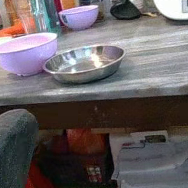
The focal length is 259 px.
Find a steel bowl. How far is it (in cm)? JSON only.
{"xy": [84, 63], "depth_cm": 50.2}
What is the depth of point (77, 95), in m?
0.407
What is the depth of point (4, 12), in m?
0.968
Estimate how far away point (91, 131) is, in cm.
104.6
